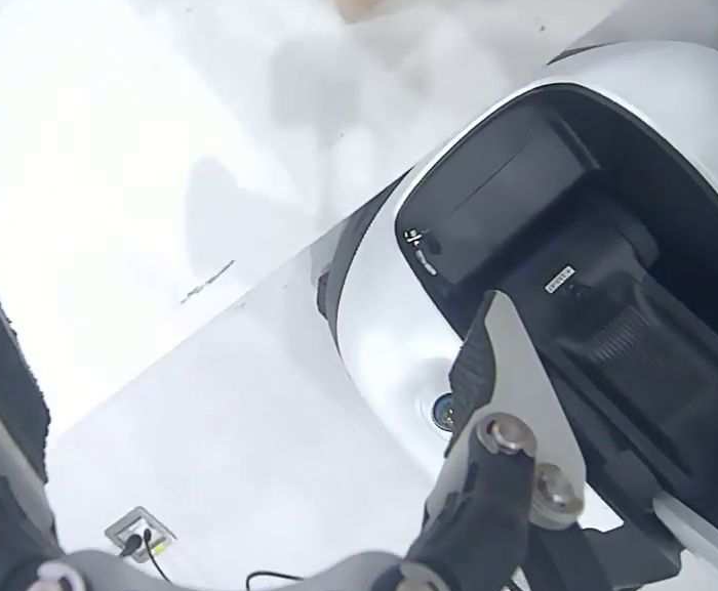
pixel (285, 418)/pixel (588, 242) closer to camera:
pixel (588, 242)
pixel (439, 93) depth:
24.3 centimeters
pixel (420, 373) minus pixel (408, 113) depth:
36.5 centimeters
nearest pick (pixel (304, 536), pixel (354, 315)):
pixel (354, 315)
